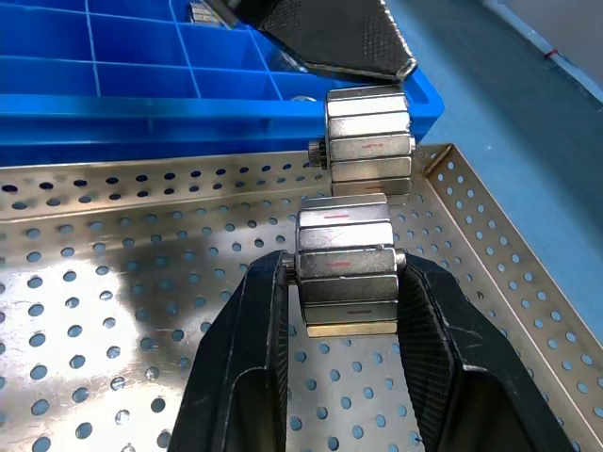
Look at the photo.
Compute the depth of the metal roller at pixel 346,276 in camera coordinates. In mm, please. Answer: It's roughly 82mm from the lens.
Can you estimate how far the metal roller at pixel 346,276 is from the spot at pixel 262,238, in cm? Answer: About 16.1cm, straight-line.
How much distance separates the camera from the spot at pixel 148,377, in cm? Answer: Approximately 17.3cm.
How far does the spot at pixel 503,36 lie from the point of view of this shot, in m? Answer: 0.580m, roughly.
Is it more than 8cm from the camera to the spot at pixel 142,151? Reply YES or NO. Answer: YES
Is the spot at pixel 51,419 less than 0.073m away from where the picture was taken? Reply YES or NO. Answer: NO
